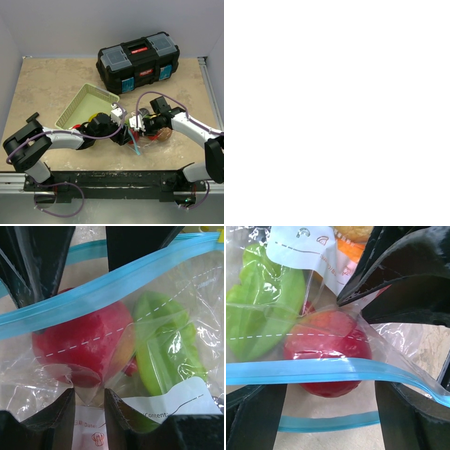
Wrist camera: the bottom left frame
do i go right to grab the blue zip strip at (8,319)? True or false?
False.
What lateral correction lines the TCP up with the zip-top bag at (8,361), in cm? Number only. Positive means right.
-7.4
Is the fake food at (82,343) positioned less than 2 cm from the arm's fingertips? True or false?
False.
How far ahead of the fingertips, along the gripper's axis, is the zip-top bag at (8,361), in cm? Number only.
3.9
